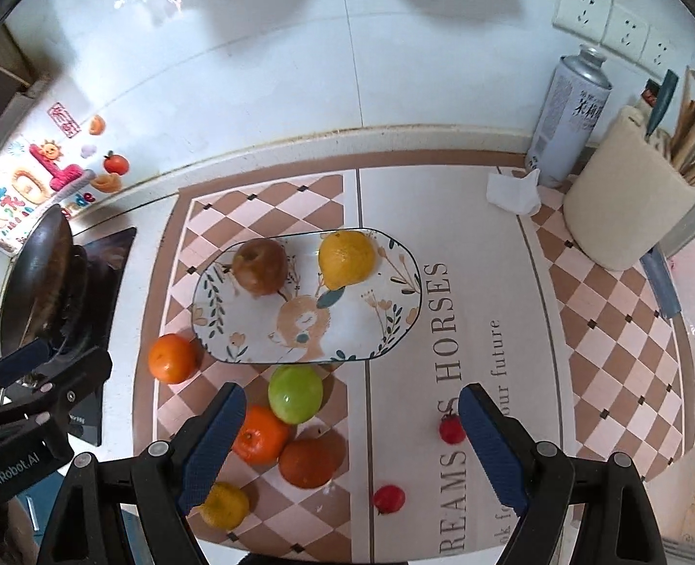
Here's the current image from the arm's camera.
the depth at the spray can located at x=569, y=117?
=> 27.3 centimeters
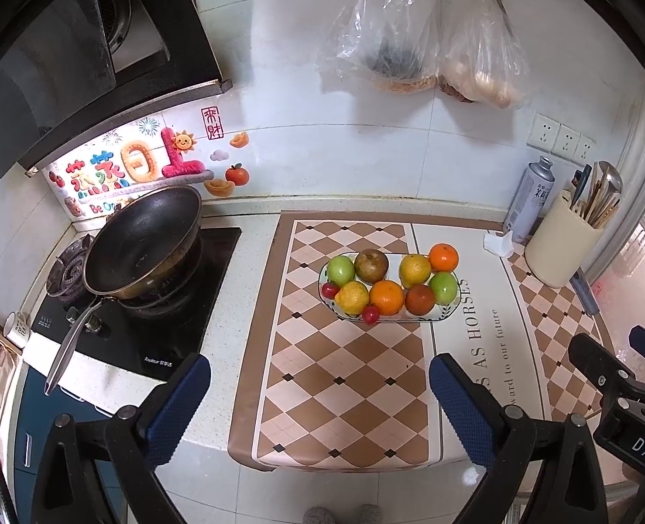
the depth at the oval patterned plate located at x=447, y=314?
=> 44.4 centimeters
